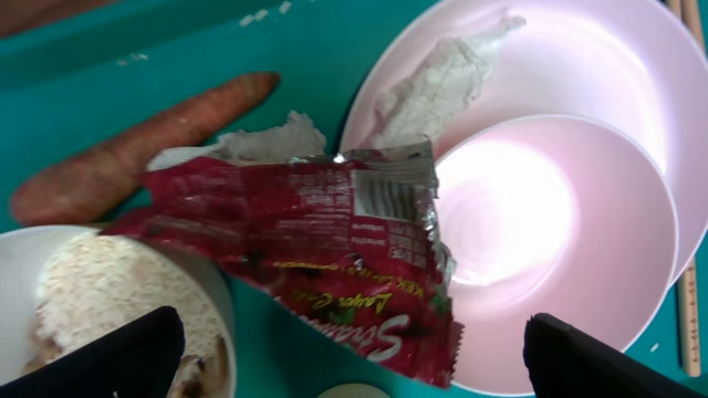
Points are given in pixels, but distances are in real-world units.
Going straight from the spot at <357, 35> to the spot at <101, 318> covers 7.0 inches.
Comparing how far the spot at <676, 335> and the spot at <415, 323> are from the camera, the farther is the spot at <676, 335>.
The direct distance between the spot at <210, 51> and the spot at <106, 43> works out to 1.7 inches.
